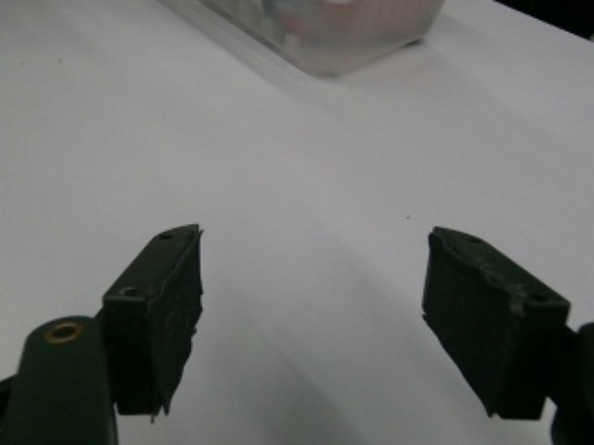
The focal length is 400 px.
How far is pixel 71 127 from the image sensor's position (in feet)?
0.659

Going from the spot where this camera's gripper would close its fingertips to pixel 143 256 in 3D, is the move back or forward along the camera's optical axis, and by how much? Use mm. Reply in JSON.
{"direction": "back", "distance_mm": 31}

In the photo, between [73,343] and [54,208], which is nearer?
[73,343]

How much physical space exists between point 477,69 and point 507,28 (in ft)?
0.321

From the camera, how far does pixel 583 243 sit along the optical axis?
0.665 ft

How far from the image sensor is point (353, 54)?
0.264 m

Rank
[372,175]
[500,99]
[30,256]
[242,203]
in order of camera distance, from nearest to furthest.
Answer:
1. [30,256]
2. [242,203]
3. [372,175]
4. [500,99]

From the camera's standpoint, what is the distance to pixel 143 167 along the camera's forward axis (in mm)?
190

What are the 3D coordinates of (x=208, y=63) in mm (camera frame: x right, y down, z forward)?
(-57, -102, 256)

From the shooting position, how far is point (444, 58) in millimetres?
309

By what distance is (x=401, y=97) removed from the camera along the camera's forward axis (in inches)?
10.40

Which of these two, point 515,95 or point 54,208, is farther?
point 515,95

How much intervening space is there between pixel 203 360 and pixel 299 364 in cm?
3.4

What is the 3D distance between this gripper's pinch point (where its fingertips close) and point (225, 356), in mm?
56

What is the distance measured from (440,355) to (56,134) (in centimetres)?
20.3

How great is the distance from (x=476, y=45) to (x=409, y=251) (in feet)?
0.779

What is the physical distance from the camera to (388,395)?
0.140 meters

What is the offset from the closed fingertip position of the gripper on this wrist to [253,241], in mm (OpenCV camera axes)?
(-21, 2, 60)

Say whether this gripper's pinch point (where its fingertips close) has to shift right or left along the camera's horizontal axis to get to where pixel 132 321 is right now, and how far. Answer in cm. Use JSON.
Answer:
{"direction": "left", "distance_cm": 3.0}

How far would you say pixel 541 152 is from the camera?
24.8 cm

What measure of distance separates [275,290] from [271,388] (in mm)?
38

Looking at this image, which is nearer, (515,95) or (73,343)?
(73,343)

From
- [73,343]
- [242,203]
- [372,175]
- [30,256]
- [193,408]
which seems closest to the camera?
[73,343]

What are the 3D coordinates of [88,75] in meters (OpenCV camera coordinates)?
(-0.124, -0.088, 0.231)

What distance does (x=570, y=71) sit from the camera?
328mm

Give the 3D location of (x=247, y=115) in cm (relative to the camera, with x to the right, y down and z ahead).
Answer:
(-2.8, -6.1, 22.8)

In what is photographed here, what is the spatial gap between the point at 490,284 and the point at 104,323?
0.070 metres
